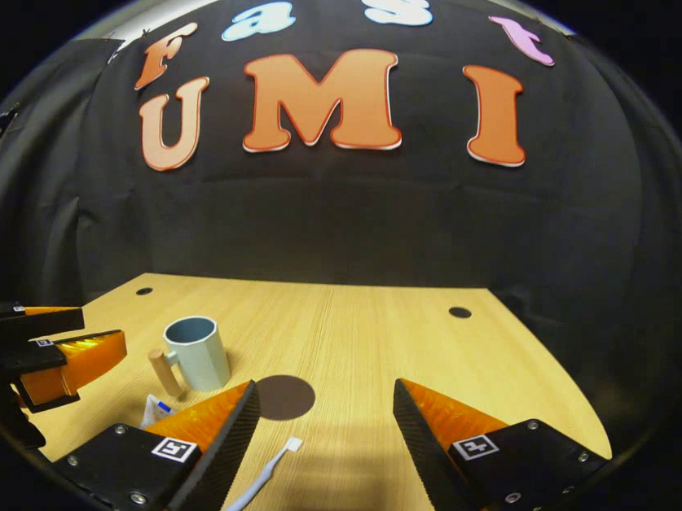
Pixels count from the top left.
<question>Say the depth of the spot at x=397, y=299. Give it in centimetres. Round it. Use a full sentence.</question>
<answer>The camera is separated from the spot at x=397, y=299 by 56 cm.</answer>
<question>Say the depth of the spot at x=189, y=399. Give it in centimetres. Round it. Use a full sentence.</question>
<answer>The camera is separated from the spot at x=189, y=399 by 25 cm.</answer>
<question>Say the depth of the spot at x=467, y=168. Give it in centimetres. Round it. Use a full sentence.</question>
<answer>The camera is separated from the spot at x=467, y=168 by 49 cm.</answer>
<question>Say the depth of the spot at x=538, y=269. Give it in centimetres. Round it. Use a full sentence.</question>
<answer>The camera is separated from the spot at x=538, y=269 by 55 cm.</answer>
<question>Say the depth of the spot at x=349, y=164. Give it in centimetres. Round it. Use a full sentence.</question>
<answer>The camera is separated from the spot at x=349, y=164 by 54 cm.</answer>
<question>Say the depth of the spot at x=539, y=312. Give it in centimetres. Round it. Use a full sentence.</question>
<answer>The camera is separated from the spot at x=539, y=312 by 59 cm.</answer>
